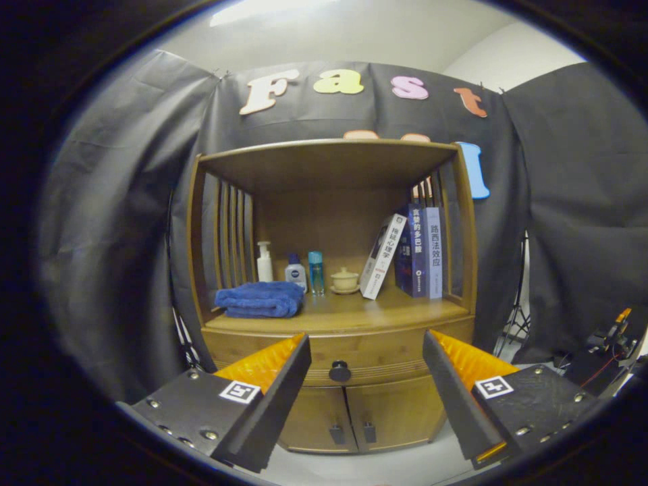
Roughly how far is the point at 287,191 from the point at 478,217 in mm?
758

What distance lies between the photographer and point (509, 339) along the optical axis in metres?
0.899

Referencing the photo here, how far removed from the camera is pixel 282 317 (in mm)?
427

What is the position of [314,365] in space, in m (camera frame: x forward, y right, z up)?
(0.343, -0.028, -0.251)

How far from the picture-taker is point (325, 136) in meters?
0.793

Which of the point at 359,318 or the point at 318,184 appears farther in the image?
the point at 318,184

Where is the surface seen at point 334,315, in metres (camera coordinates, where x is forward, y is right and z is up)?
(0.433, 0.017, -0.171)

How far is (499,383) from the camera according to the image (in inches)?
1.91

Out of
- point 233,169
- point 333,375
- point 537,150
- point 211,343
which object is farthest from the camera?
point 537,150

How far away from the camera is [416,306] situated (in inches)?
17.32

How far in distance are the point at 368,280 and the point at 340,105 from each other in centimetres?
86.9

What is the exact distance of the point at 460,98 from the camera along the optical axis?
2.676ft

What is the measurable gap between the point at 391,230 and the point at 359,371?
0.381 meters

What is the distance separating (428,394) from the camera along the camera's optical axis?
1.077 feet

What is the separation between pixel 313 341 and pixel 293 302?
0.110 meters

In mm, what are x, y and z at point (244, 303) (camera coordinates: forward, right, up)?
(417, -168, -136)

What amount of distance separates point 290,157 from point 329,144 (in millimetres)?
99

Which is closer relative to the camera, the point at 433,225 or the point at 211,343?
the point at 211,343

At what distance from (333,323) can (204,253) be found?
60.6 centimetres

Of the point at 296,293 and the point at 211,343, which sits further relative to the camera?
the point at 296,293

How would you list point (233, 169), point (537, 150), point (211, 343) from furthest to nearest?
point (537, 150) → point (233, 169) → point (211, 343)

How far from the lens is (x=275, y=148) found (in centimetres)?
38.5

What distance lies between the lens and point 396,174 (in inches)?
21.92
